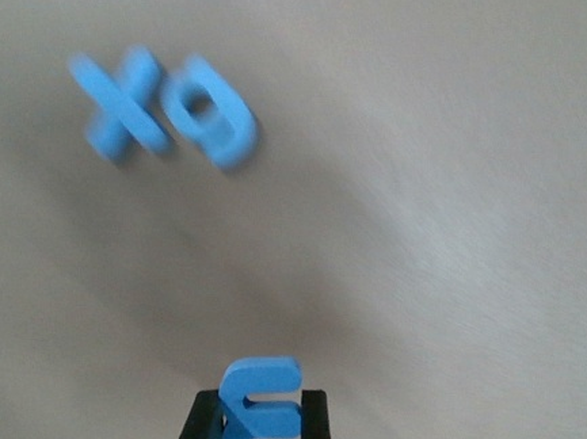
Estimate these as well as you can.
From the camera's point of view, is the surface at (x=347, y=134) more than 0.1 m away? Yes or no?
yes
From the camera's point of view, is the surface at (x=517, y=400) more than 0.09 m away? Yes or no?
yes
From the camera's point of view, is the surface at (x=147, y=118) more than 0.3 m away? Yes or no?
no
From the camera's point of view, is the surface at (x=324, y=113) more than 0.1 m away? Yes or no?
yes
